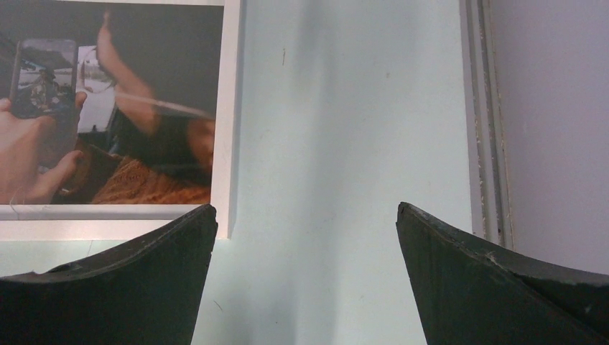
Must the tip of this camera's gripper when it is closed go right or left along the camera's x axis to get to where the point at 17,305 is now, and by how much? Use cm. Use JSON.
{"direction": "left", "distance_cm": 4.6}

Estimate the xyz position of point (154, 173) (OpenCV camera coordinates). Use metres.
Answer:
(-0.172, 0.000, 0.347)

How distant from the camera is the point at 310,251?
0.34 meters

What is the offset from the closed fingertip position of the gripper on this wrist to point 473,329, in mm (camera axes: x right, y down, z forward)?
(45, 24, -68)

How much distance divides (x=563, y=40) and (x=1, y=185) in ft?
2.11

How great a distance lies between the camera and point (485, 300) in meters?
0.08

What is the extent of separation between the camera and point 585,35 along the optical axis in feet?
1.05

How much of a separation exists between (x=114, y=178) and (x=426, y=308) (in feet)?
1.14

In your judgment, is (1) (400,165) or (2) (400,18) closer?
(1) (400,165)

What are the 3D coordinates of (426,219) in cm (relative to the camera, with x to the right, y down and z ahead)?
(4.5, 1.7, 11.7)

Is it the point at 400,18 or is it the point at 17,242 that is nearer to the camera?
the point at 17,242

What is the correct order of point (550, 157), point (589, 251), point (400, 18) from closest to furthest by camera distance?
point (589, 251) < point (550, 157) < point (400, 18)

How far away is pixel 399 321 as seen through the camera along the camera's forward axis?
0.33 metres

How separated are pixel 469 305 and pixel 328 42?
38.8 centimetres

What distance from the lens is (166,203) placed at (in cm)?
34.0

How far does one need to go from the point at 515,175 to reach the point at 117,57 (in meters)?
0.53

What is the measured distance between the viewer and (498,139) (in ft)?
1.32

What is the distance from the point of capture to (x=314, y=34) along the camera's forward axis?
0.41m

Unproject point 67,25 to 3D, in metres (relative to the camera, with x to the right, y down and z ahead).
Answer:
(-0.303, -0.188, 0.387)

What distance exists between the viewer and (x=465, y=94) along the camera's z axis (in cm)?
40.2

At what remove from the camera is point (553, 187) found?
0.34 m

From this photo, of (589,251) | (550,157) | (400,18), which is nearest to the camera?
(589,251)

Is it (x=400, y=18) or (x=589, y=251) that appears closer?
(x=589, y=251)

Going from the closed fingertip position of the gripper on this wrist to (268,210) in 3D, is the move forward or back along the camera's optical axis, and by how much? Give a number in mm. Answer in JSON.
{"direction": "forward", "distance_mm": 200}

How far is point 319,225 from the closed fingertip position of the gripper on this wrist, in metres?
0.20

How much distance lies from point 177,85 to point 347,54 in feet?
0.72

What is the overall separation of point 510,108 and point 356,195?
251 millimetres
